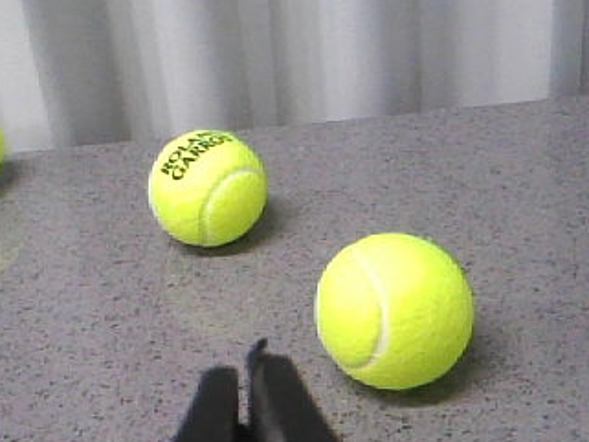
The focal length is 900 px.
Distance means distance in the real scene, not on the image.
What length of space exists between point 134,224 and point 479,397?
25.3cm

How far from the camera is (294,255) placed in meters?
0.508

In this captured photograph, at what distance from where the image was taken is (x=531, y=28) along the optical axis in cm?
66.4

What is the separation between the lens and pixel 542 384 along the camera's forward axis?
398 millimetres

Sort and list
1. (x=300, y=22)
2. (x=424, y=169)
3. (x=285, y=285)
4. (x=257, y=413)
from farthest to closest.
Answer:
(x=300, y=22) → (x=424, y=169) → (x=285, y=285) → (x=257, y=413)

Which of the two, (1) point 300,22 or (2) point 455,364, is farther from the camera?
(1) point 300,22

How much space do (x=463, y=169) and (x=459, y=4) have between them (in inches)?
5.94

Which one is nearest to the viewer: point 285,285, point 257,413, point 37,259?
point 257,413

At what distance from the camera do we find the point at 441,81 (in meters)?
0.701

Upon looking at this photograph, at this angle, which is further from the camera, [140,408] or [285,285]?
[285,285]

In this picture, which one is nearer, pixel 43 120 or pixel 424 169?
pixel 424 169

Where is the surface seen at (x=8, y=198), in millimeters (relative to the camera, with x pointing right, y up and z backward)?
(-197, 15, -611)

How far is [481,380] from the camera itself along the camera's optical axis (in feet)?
1.318

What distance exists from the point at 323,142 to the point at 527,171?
0.146 meters

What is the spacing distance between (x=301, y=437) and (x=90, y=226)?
485mm

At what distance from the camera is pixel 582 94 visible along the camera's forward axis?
2.323 ft

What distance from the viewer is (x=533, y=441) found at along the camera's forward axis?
0.368m

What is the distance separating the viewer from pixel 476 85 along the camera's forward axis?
0.696 metres

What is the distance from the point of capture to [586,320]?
43.4 cm

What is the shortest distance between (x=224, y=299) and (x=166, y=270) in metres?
0.049

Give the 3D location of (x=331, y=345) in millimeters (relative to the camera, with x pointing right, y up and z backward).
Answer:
(15, -53, -387)

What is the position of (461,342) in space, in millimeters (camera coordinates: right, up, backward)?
(69, -50, -385)

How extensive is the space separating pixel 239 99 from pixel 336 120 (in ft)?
0.253
